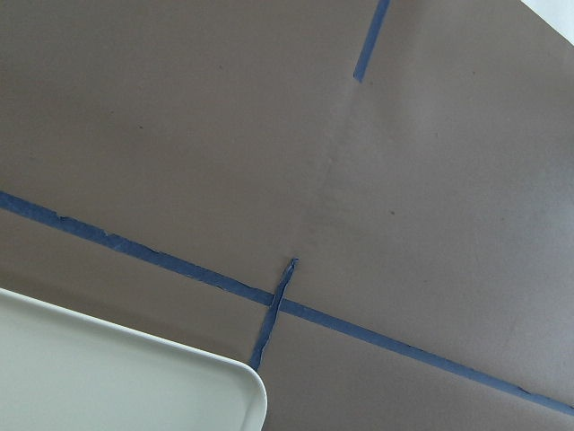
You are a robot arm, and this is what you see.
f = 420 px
measured depth of pixel (x=272, y=145) ... 335 millimeters
farther from camera (pixel (x=138, y=90) vs pixel (x=539, y=321)) ... Pixel (x=539, y=321)
camera range to pixel (x=384, y=313) ... 368 millimeters
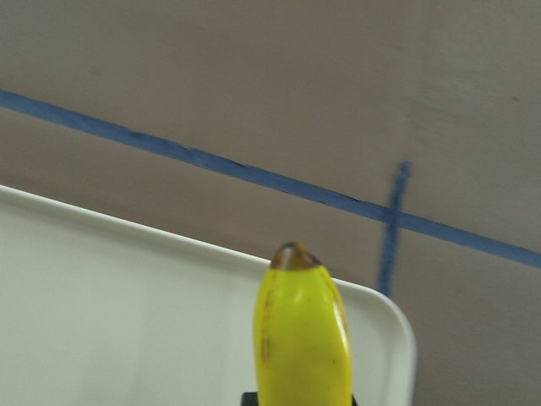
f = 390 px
measured depth of pixel (x=262, y=63) ... 254 millimeters
farther from camera (pixel (x=432, y=275) vs pixel (x=76, y=205)) ... Pixel (x=432, y=275)
camera range to pixel (x=514, y=192) ... 284 millimeters
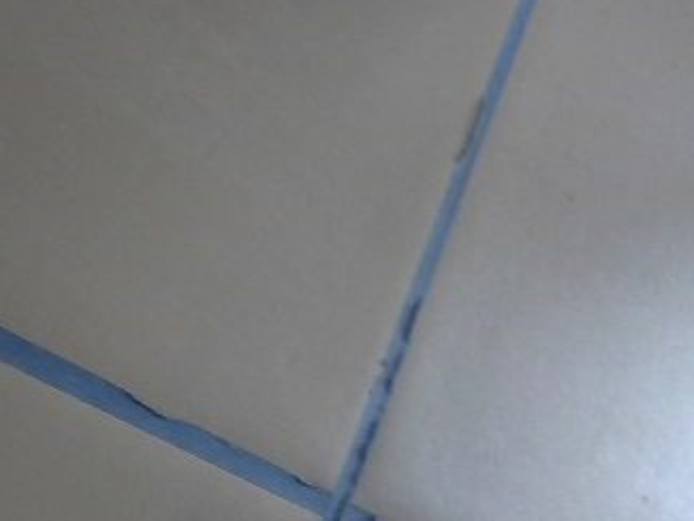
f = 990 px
measured depth of pixel (x=133, y=270) ... 354 millimeters
farther from camera (pixel (x=3, y=280) vs pixel (x=408, y=513)) ... Pixel (x=408, y=513)
camera range to pixel (x=560, y=479) ... 521 millimeters
